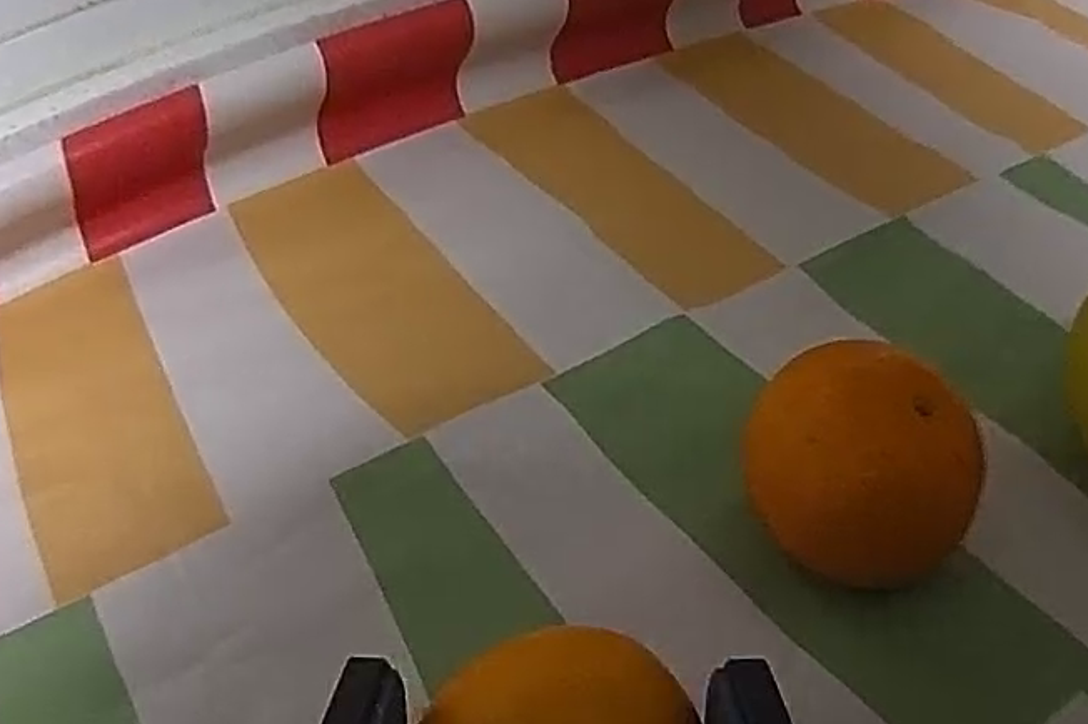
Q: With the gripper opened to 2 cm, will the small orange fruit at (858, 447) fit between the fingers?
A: no
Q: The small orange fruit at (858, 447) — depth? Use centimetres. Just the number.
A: 15.3
